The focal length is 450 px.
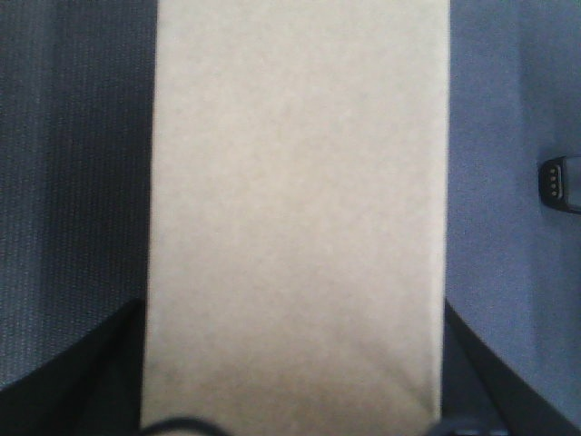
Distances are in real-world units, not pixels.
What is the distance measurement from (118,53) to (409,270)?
211 millimetres

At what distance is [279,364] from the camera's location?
0.075 meters

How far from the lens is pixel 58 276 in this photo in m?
0.215

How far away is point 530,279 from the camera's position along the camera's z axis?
0.367 m

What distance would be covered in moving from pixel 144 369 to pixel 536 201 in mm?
382

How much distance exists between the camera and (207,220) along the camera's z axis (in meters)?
0.079

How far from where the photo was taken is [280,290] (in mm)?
77

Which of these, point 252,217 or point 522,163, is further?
point 522,163

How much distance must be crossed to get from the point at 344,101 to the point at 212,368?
0.169 feet

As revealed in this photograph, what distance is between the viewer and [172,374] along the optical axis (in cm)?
7.6

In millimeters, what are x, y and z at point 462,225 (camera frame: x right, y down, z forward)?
(133, 19, 336)

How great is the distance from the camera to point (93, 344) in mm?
85

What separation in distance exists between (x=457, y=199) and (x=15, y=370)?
0.962ft

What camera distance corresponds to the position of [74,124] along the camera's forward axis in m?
0.223

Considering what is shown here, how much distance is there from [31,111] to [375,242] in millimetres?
200

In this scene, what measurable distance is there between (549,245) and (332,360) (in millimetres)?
375

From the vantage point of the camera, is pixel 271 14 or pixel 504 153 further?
pixel 504 153

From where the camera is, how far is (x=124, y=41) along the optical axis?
0.779 feet

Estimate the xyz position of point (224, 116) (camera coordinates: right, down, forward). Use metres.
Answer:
(-0.011, -0.015, 0.081)

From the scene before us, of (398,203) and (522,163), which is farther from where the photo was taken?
(522,163)

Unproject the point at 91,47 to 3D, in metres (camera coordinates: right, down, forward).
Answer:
(-0.098, -0.078, 0.230)
